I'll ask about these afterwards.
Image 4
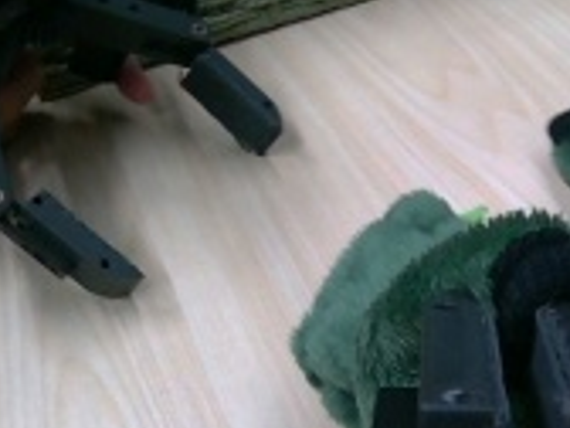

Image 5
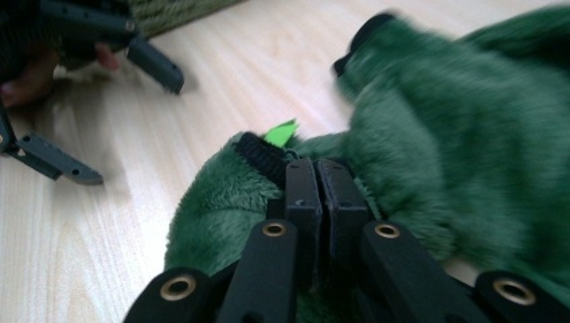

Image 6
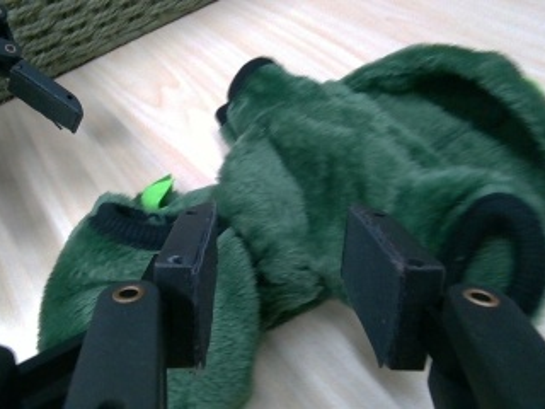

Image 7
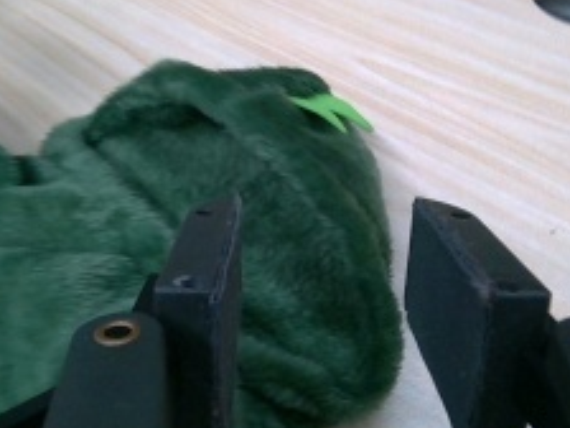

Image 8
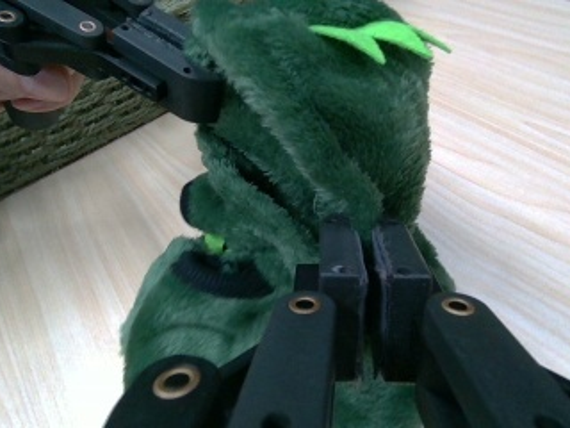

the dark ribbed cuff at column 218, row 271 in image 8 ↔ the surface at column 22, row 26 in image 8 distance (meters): 0.11
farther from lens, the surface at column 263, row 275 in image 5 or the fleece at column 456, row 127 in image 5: fleece at column 456, row 127 in image 5
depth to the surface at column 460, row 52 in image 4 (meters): 0.33
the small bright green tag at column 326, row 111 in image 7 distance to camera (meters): 0.18
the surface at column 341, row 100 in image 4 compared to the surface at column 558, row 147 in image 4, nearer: surface at column 558, row 147 in image 4
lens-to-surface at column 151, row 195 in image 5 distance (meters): 0.17
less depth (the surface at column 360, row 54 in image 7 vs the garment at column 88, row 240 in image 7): garment at column 88, row 240 in image 7
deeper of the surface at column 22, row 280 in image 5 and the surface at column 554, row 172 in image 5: surface at column 22, row 280 in image 5
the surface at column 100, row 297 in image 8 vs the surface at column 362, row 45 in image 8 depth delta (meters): 0.15
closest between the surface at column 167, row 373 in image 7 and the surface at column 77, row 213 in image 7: surface at column 167, row 373 in image 7
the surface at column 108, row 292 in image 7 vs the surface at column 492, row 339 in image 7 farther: surface at column 108, row 292 in image 7
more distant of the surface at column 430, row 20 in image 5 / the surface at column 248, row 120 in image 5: surface at column 430, row 20 in image 5
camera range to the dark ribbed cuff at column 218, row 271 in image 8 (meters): 0.15
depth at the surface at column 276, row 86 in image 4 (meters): 0.34
